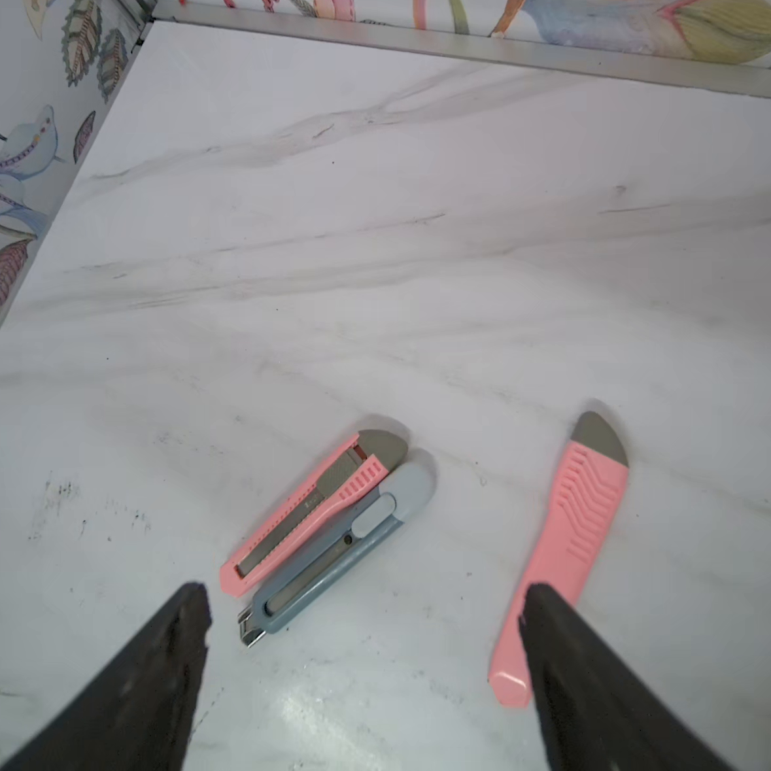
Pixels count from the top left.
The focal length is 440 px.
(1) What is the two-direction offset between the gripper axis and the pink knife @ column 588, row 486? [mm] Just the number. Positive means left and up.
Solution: [-127, -82]
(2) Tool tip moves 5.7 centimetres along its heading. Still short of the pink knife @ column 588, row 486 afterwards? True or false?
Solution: true
